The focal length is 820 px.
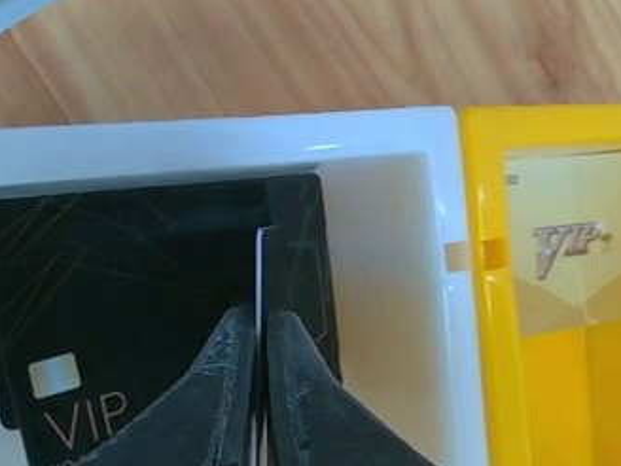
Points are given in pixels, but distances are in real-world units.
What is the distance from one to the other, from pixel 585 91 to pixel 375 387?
0.166m

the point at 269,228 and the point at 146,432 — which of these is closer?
the point at 146,432

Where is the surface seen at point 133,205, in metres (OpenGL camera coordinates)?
(-0.043, 0.007, -0.197)

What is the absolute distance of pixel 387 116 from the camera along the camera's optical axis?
0.608 ft

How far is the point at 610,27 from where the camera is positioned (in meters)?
0.327

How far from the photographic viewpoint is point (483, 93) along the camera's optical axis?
297mm

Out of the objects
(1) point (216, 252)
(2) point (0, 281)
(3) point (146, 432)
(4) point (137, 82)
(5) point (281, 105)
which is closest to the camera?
(3) point (146, 432)

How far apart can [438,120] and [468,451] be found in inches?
3.05

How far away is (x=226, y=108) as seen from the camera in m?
0.250

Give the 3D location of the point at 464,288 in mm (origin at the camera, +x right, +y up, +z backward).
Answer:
(36, -13, -194)

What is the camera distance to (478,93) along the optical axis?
11.65 inches

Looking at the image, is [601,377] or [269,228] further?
[601,377]

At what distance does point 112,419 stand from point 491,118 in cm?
11.5

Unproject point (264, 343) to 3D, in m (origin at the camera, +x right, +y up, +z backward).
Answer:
(-0.008, -0.018, -0.137)

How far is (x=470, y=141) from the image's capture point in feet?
0.635

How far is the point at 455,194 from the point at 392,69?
98 mm

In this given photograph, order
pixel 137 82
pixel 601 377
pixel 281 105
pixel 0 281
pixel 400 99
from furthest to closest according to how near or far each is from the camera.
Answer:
pixel 601 377 > pixel 400 99 > pixel 281 105 > pixel 137 82 > pixel 0 281

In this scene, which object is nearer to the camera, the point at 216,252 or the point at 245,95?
the point at 216,252

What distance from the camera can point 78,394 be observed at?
0.625 ft

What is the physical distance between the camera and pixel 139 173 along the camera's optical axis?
0.157m

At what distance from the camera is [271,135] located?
0.172m

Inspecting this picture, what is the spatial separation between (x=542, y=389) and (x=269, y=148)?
17.7 cm

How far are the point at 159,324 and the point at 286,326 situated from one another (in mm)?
73
